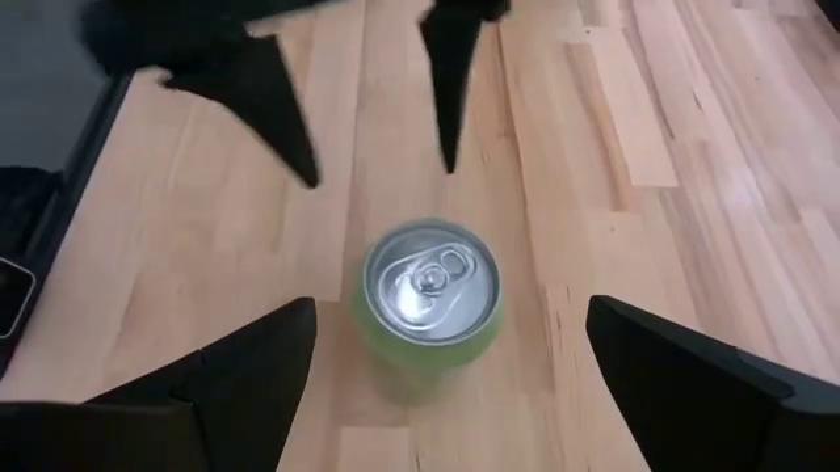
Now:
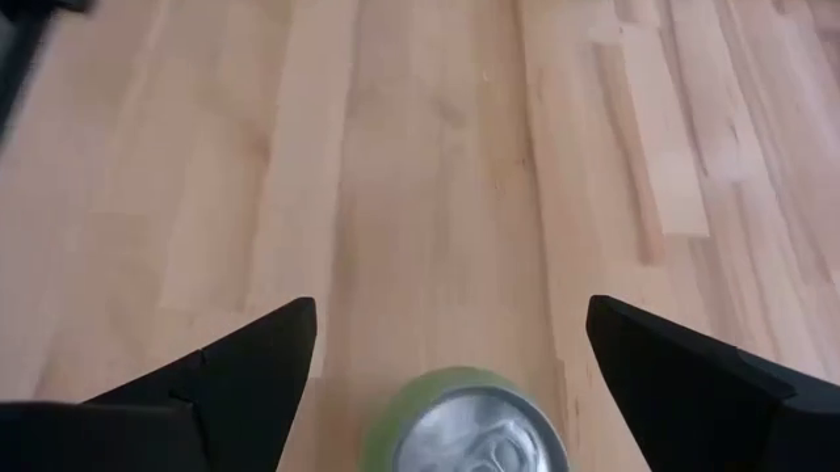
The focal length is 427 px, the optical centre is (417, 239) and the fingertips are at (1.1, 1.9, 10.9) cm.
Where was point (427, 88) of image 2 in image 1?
[421, 84]
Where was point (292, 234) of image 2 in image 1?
[315, 192]
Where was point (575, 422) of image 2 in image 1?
[557, 333]
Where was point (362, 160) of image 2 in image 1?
[372, 141]
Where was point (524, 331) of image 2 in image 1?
[508, 261]
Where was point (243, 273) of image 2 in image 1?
[278, 221]
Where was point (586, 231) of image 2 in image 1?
[562, 186]
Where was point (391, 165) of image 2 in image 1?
[394, 142]
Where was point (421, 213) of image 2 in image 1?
[420, 176]
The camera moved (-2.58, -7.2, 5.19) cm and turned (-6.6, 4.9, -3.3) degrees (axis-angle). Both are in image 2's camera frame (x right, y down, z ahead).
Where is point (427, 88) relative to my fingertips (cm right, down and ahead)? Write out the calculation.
Match in image 1: (421, 84)
Lens distortion: small
Corrected for the turn = (421, 84) rotated by (6.6, -4.9, 3.3) degrees = (395, 25)
Shift in y = 25 - 88 = -63 px
Pixels from centre = 25 - 239 = -214 px
Depth = (focal length · move down - pixels from centre · move ahead) / shift = (427 · (-7.2) - (-214) · 5.19) / (-63) = (-3074.4 - (-1110.66)) / (-63) = -1963.74 / (-63) = 31.2 cm
Right of the camera = (x - centre x) · depth / focal length = (427 - 417) · 31.2 / 427 = 0.7 cm
Down from the camera = (y - centre y) · depth / focal length = (88 - 239) · 31.2 / 427 = -11.0 cm
From the fingertips = (right, down, depth) - fingertips = (0.7, -11.0, 31.2) - (1.1, 1.9, 10.9) = (-0.4, -12.9, 20.3) cm
Between the fingers? no
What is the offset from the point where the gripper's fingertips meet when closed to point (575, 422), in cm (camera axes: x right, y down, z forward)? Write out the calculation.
Match in image 1: (557, 333)
Lens distortion: small
Corrected for the turn = (557, 333) rotated by (6.6, -4.9, 3.3) degrees = (511, 287)
Shift in y = 287 - 422 = -135 px
Pixels from centre = 287 - 239 = 48 px
Depth = (focal length · move down - pixels from centre · move ahead) / shift = (427 · (-7.2) - 48 · 5.19) / (-135) = (-3074.4 - 249.12) / (-135) = -3323.52 / (-135) = 24.6 cm
Right of the camera ≈ 9.2 cm
Down from the camera ≈ 10.7 cm
From the fingertips = (right, down, depth) - fingertips = (9.2, 10.7, 24.6) - (1.1, 1.9, 10.9) = (8.1, 8.8, 13.7) cm
Between the fingers? no
